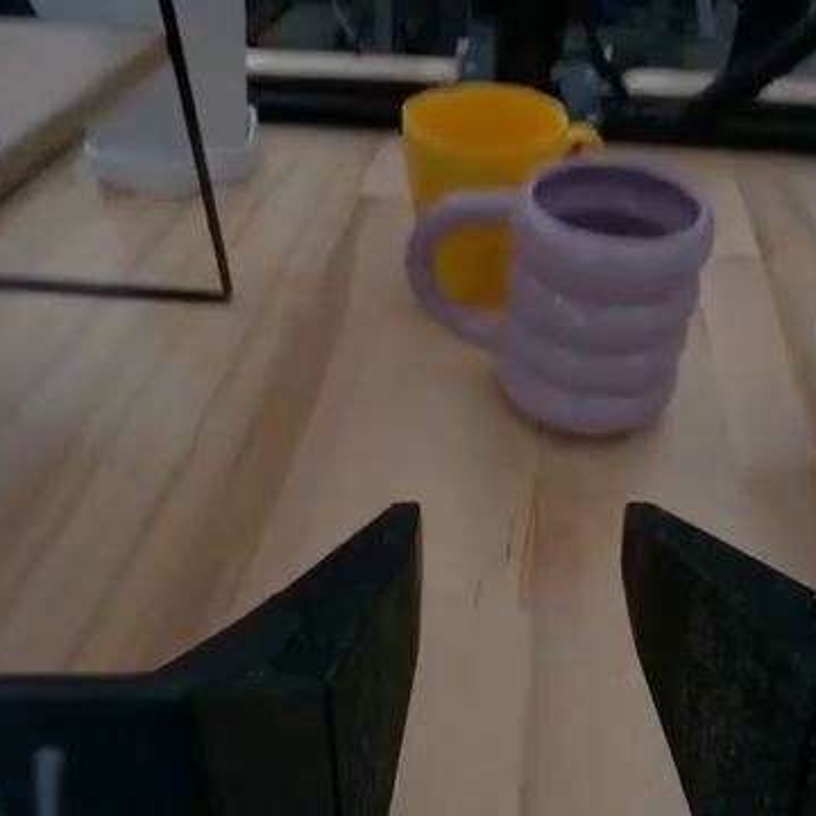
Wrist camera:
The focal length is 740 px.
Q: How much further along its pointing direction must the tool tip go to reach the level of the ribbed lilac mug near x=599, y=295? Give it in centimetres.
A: About 19.5 centimetres.
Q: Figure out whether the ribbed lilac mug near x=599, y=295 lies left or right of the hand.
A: Looks like right.
